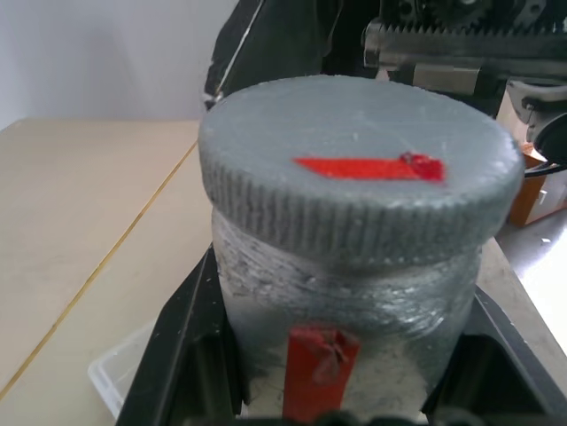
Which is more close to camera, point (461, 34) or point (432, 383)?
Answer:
point (432, 383)
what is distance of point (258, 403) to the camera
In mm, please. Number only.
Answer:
66
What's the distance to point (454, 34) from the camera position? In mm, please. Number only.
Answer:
88
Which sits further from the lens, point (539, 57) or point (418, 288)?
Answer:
point (539, 57)
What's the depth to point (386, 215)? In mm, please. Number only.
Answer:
49
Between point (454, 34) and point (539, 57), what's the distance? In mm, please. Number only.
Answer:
20
